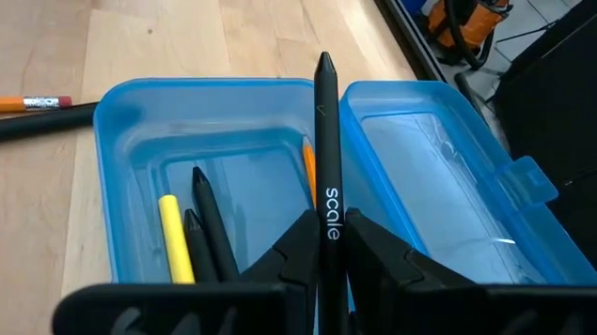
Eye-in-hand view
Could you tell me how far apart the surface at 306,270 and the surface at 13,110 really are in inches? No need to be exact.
7 inches
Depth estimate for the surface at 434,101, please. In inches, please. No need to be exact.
11 inches
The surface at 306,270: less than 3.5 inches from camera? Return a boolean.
True
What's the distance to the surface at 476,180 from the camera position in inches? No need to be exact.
11 inches
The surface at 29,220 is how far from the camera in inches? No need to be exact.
5 inches
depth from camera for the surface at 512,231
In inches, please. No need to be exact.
10 inches
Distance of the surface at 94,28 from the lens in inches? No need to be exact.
8 inches
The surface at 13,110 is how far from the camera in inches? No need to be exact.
6 inches
